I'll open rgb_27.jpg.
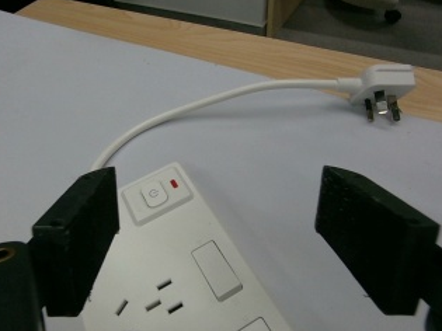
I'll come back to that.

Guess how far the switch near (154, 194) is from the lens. 7.1 inches
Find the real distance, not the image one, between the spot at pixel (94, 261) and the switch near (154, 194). 4.1 inches
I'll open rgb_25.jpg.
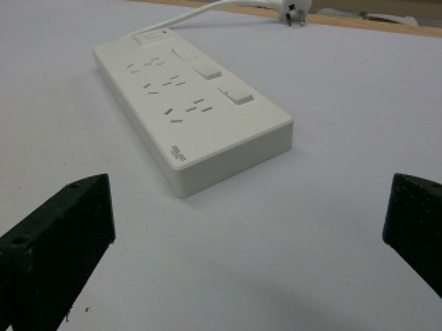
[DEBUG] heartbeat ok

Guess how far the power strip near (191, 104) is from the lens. 8.4 inches
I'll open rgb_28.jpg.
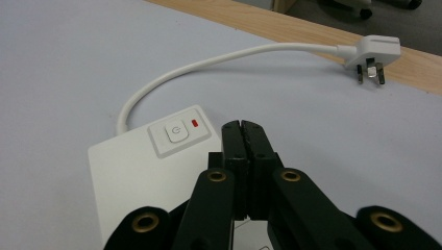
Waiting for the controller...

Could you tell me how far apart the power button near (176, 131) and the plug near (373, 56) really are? 7.1 inches
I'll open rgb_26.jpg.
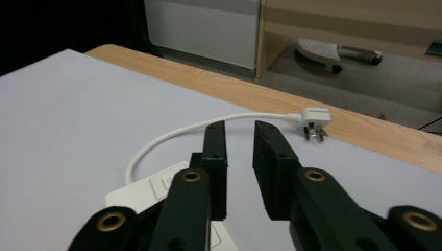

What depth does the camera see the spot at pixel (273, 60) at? 67.1 inches
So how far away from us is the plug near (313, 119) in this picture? 10.7 inches
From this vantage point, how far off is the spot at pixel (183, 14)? 60.3 inches
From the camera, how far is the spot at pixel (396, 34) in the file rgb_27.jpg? 55.4 inches
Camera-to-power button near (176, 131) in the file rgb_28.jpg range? 6.1 inches
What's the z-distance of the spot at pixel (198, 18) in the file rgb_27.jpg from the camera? 58.9 inches
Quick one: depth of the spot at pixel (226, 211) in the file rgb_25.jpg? 6.8 inches
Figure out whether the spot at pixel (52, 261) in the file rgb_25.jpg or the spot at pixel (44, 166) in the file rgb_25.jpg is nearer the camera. The spot at pixel (52, 261) in the file rgb_25.jpg
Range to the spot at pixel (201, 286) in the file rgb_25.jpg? 5.6 inches
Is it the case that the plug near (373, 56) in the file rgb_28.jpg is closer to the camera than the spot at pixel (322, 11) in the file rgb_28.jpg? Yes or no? Yes
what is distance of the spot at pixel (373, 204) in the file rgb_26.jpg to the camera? 8.7 inches
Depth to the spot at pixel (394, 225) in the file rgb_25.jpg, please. 3.6 inches
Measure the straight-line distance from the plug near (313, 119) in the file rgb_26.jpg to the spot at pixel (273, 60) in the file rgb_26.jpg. 60.7 inches
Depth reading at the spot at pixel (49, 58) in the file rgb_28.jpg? 10.0 inches
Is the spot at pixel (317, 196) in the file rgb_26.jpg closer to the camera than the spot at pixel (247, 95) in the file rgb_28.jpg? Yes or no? Yes
